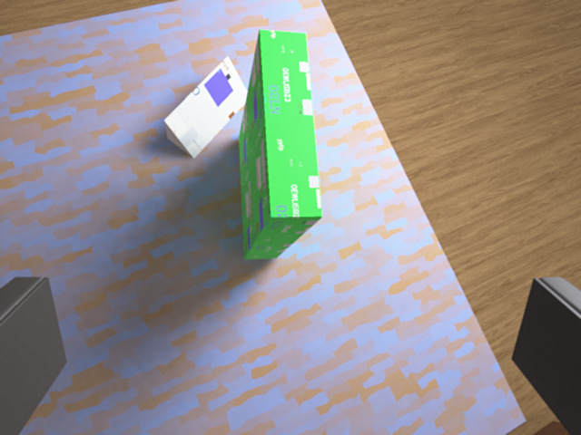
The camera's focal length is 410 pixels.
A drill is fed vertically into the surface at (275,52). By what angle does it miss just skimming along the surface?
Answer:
90°
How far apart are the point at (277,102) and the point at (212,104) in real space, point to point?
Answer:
24.1 cm
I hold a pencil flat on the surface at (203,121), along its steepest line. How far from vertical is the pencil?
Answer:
41°
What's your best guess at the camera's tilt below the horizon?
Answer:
72°
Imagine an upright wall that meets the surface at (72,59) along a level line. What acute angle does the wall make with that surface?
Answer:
90°
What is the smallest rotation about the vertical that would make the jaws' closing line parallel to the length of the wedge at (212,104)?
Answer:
54°
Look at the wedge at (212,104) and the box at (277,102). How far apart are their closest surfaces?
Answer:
2.7 cm
